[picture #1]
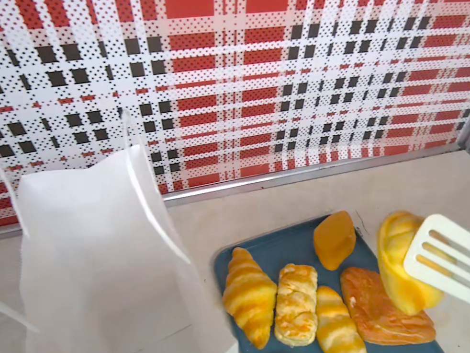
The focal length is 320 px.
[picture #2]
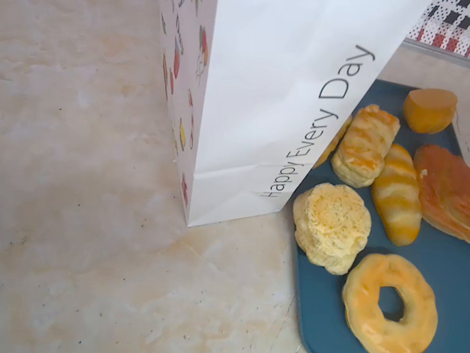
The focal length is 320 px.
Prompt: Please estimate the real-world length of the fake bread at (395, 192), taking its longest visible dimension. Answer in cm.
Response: 12.7 cm

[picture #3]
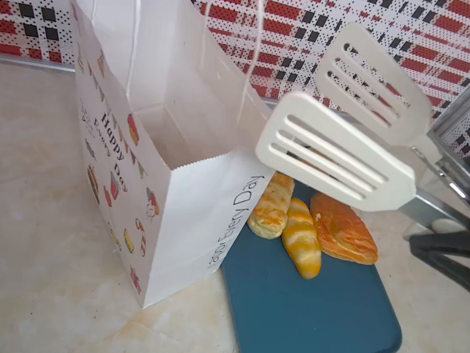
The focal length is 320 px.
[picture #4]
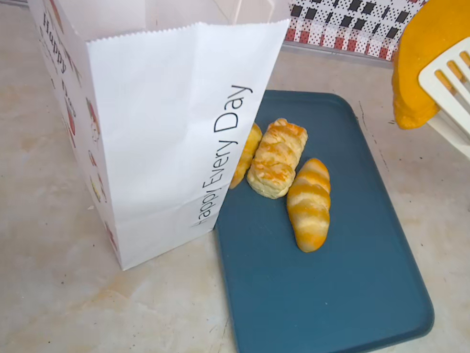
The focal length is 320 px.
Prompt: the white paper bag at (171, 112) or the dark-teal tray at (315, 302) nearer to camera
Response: the white paper bag

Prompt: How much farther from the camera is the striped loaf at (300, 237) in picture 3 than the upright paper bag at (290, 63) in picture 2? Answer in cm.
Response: 32.6 cm

